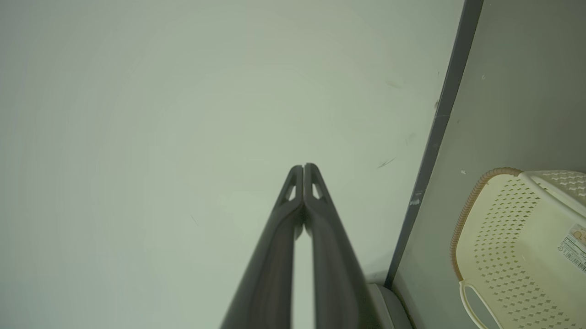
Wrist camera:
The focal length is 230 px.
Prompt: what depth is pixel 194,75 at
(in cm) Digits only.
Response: 47.0

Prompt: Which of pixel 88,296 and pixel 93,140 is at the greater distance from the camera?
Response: pixel 88,296

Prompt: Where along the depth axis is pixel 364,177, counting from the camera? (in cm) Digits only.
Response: 73.1

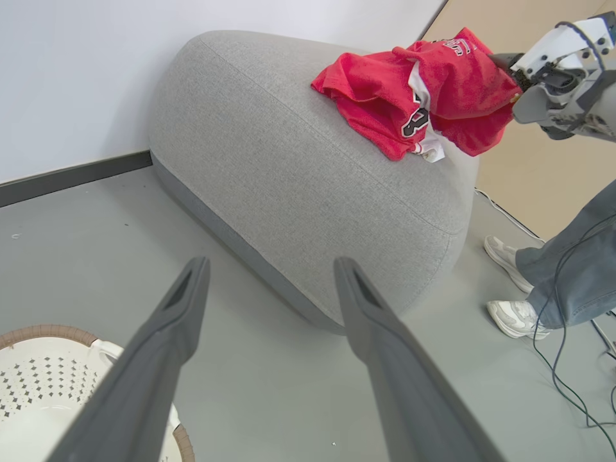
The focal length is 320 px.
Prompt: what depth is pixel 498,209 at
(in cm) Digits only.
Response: 176.4

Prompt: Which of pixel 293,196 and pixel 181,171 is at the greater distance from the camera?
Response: pixel 181,171

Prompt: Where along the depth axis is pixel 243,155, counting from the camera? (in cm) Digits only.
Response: 46.1

